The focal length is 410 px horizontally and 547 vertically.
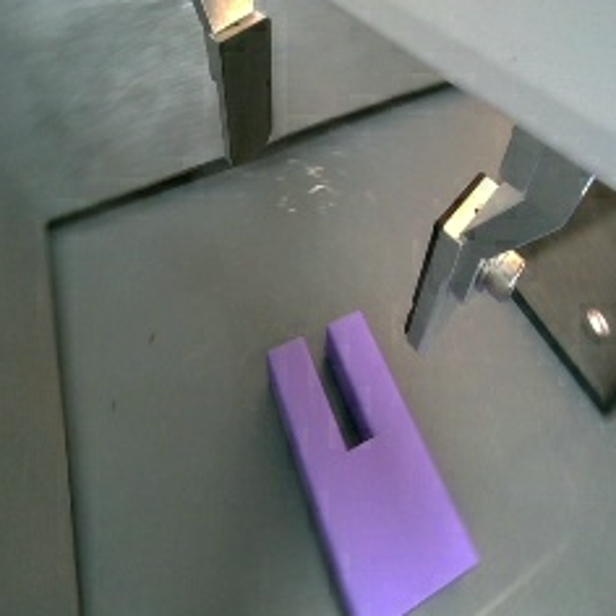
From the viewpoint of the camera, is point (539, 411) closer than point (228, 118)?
No

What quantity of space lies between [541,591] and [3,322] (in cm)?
26.1

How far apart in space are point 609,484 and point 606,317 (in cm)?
7.5

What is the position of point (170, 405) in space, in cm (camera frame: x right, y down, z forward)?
(-7.0, 3.8, 20.8)

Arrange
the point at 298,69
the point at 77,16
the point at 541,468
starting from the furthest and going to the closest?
the point at 298,69, the point at 77,16, the point at 541,468

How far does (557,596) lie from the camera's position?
0.565 feet

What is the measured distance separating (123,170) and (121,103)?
1.30 inches

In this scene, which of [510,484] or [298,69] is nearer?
[510,484]

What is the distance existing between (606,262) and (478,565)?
0.562 ft

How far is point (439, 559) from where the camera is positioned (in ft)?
0.520

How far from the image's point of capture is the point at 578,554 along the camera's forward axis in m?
0.180

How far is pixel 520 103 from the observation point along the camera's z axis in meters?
0.064

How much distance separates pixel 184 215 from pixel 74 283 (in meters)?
0.075

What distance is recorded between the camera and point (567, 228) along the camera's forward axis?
0.858 ft

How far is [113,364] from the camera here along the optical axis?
21.8cm

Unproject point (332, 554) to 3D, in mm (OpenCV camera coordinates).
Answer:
(10, 72, 160)

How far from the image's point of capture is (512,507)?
0.189 meters

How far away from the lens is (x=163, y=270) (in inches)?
9.86

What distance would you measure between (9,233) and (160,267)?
0.083 metres

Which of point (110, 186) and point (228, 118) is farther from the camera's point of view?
point (110, 186)

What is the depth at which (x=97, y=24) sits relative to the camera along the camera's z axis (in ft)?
0.845

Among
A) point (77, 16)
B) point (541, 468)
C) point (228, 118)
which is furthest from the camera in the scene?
point (77, 16)

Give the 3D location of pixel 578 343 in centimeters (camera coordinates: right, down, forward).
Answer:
(14.8, 1.5, 22.5)
